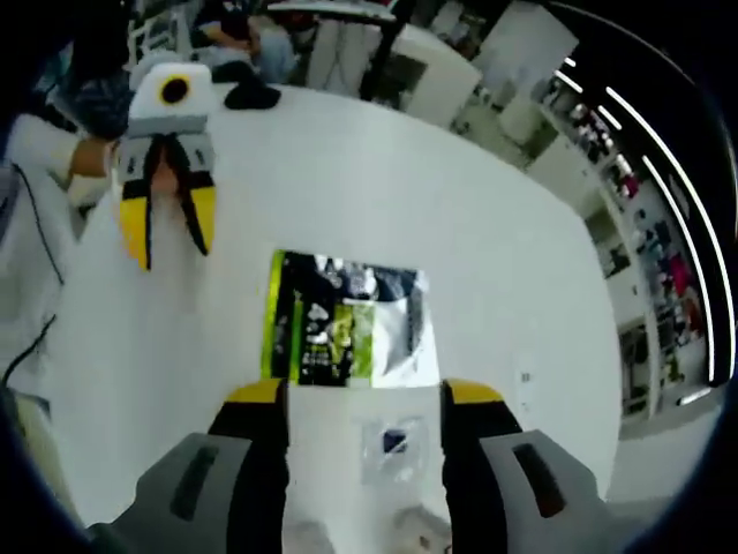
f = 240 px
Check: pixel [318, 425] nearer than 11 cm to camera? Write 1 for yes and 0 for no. 0
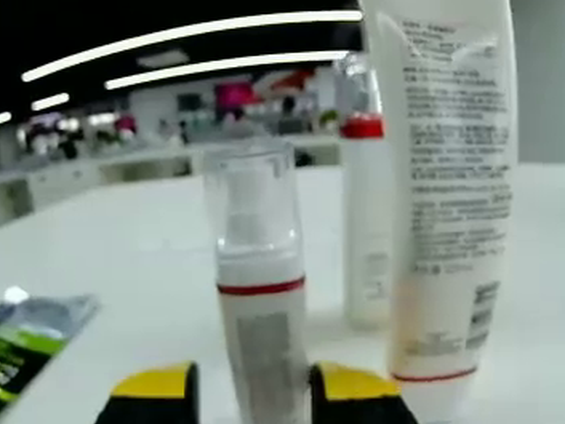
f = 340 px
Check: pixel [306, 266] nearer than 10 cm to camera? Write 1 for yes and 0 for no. 0
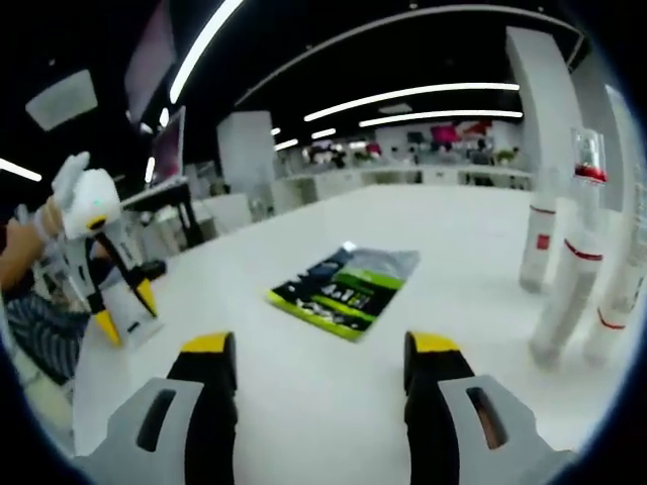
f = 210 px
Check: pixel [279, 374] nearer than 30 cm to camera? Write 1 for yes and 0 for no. 1
